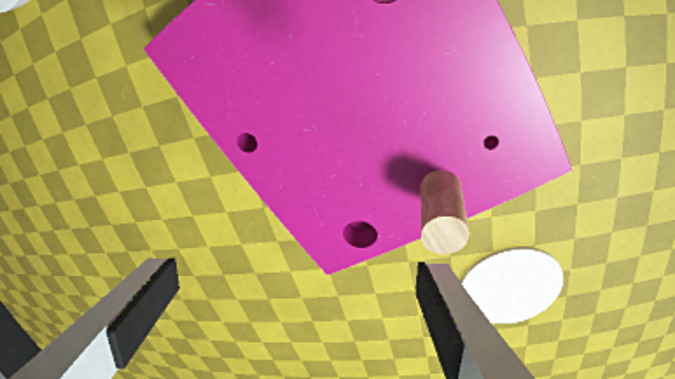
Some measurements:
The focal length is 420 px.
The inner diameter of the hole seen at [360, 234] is 22 mm.
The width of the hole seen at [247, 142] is 13 mm.
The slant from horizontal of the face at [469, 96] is 0 deg.
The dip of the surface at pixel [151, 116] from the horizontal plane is 0 deg.
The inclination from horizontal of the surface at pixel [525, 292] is 0 deg.
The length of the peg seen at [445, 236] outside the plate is 44 mm.
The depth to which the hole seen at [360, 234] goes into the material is 19 mm.
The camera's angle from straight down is 34 deg.
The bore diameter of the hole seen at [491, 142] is 9 mm.
